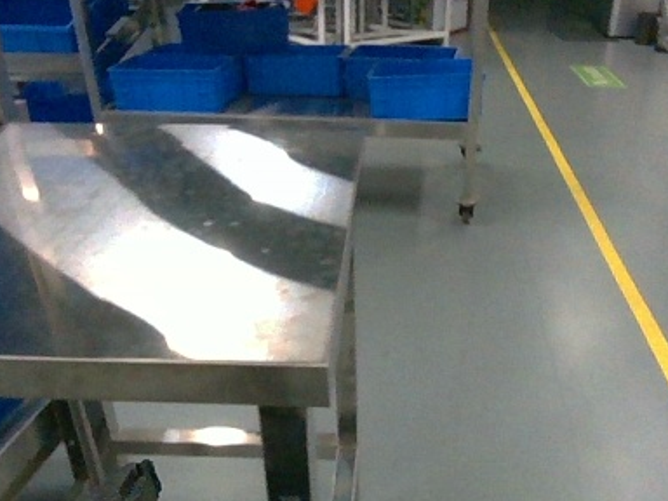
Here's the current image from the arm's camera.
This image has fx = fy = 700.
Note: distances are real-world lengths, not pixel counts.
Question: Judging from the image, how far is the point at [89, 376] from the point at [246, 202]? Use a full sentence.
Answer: The estimated distance from the point at [246, 202] to the point at [89, 376] is 33 cm.

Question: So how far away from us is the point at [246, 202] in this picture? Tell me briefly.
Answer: The camera depth at the point at [246, 202] is 80 cm.

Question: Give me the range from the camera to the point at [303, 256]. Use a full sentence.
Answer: The z-distance from the camera to the point at [303, 256] is 66 cm.

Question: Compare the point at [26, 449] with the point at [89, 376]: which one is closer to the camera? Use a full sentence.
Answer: Between the point at [26, 449] and the point at [89, 376], the lens is nearest to the point at [89, 376].

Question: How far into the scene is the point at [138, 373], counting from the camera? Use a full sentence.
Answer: In camera coordinates, the point at [138, 373] has a depth of 51 cm.

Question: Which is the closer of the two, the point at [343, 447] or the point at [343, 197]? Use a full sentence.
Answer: Of the point at [343, 447] and the point at [343, 197], the lower depth value goes to the point at [343, 197].

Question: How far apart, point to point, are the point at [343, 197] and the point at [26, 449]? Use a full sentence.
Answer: The point at [26, 449] lies at a distance from the point at [343, 197] of about 82 cm.

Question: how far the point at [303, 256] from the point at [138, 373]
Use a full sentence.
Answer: The distance separating the point at [303, 256] and the point at [138, 373] is roughly 21 cm.

